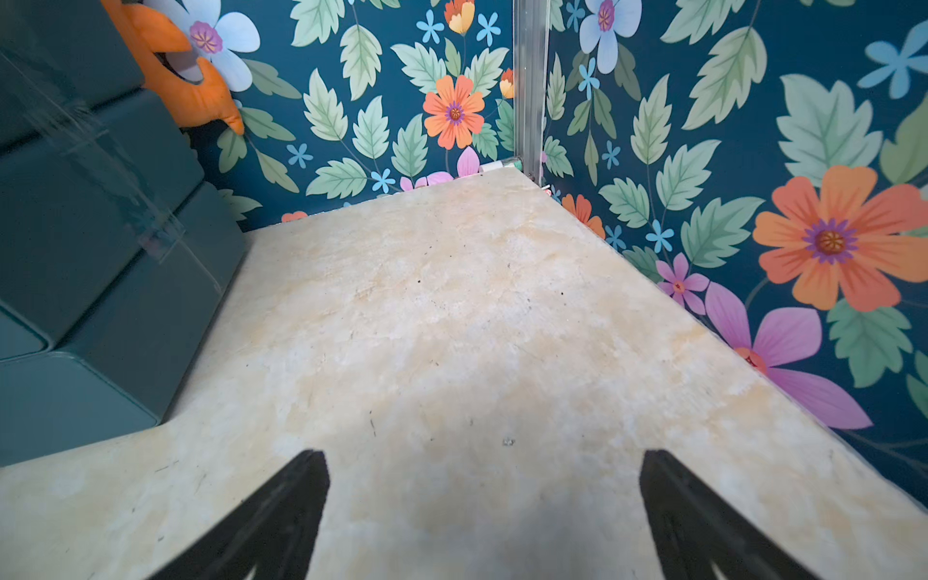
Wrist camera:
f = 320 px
In this picture, the orange toy is left of the gripper or right?
Answer: Left.
I'd like the distance from the camera to the orange toy. (in cm)
Answer: 32 cm.
Looking at the wrist feed, should the fingers be moved up or down to point at the orange toy?
Answer: Up.
